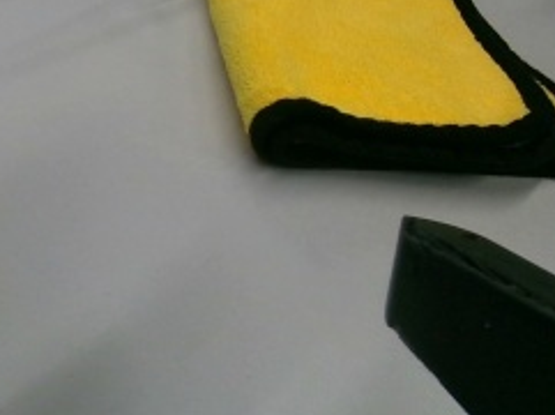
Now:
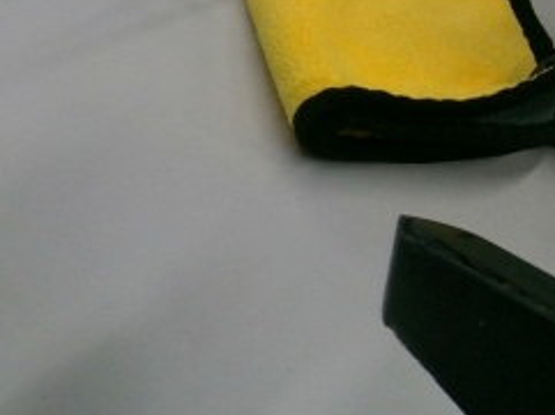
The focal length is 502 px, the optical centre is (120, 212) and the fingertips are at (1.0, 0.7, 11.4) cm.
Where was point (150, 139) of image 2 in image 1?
[113, 147]
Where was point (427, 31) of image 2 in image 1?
[381, 39]
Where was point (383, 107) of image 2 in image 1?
[335, 116]
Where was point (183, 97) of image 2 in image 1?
[145, 106]
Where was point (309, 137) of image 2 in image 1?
[265, 145]
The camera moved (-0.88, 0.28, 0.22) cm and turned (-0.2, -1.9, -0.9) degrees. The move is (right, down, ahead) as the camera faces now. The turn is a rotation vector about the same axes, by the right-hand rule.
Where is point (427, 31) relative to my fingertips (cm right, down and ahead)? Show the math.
In image 1: (381, 39)
Lens distortion: small
Without the rotation = (381, 39) rotated by (0.2, 1.9, 0.9) degrees = (406, 38)
Disparity in x = 406 - 427 = -21 px
Pixels from centre = 406 - 120 = 286 px
Depth = (focal length * move right - pixels from centre * move ahead) / disparity = (502 * (-0.88) - 286 * 0.22) / (-21) = (-441.76 - 62.92) / (-21) = -504.68 / (-21) = 24.0 cm
Right of the camera ~ 14.8 cm
Down from the camera ~ -8.8 cm
Offset = (right, down, depth) - fingertips = (14.8, -8.8, 24.0) - (1.0, 0.7, 11.4) = (13.8, -9.5, 12.6) cm
Between the fingers? no
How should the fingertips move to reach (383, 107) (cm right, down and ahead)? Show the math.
In image 1: (335, 116)
Lens distortion: small
Without the rotation = (335, 116) rotated by (0.2, 1.9, 0.9) degrees = (357, 116)
Disparity in x = 357 - 383 = -26 px
Pixels from centre = 357 - 120 = 237 px
Depth = (focal length * move right - pixels from centre * move ahead) / disparity = (502 * (-0.88) - 237 * 0.22) / (-26) = (-441.76 - 52.14) / (-26) = -493.9 / (-26) = 19.0 cm
Right of the camera = (x - centre x) * depth / focal length = (383 - 120) * 19.0 / 502 = 10.0 cm
Down from the camera = (y - centre y) * depth / focal length = (107 - 212) * 19.0 / 502 = -4.0 cm
Offset = (right, down, depth) - fingertips = (10.0, -4.0, 19.0) - (1.0, 0.7, 11.4) = (9.0, -4.7, 7.6) cm
Between the fingers? no
